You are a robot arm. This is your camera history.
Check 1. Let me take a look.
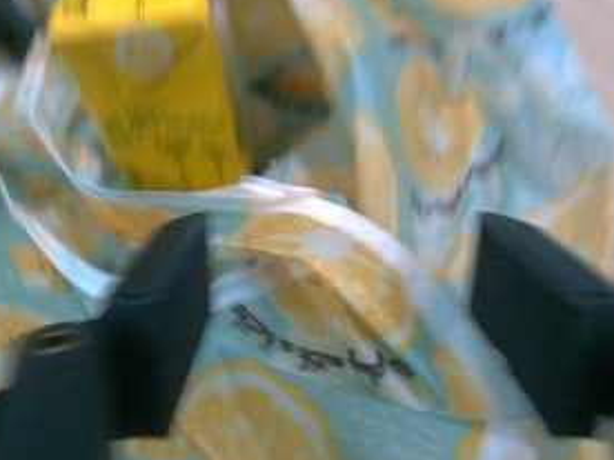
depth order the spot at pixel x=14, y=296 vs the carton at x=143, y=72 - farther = spot at pixel x=14, y=296
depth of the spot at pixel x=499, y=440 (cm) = 15.3
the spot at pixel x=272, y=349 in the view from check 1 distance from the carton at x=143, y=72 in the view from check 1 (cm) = 9.6
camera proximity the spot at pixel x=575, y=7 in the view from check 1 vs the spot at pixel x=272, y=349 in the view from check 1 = spot at pixel x=272, y=349 in the view from check 1
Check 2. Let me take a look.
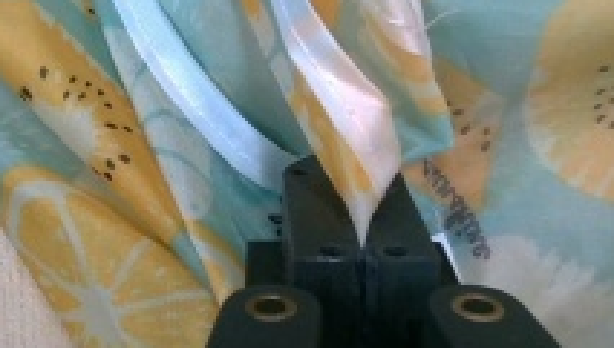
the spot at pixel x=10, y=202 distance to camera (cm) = 11.0
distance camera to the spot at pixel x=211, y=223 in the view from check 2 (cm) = 9.3
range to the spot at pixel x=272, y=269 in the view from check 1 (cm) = 15.4
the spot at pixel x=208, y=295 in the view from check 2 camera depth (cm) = 9.0
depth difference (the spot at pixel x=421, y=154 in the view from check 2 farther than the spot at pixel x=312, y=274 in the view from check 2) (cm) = 2.0
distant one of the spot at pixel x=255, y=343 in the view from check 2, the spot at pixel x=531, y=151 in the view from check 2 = spot at pixel x=531, y=151 in the view from check 2
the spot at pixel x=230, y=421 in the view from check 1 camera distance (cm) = 16.0
